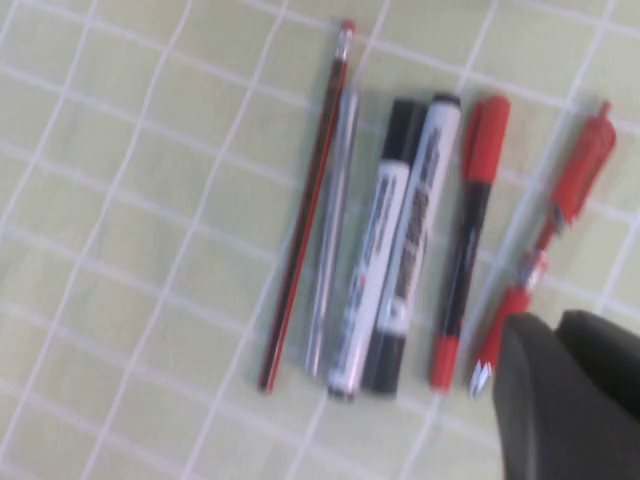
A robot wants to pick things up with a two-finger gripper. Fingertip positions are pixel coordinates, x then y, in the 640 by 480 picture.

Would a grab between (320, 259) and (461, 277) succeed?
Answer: Yes

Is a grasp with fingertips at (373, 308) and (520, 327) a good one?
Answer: No

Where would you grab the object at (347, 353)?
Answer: [[340, 235], [449, 261]]

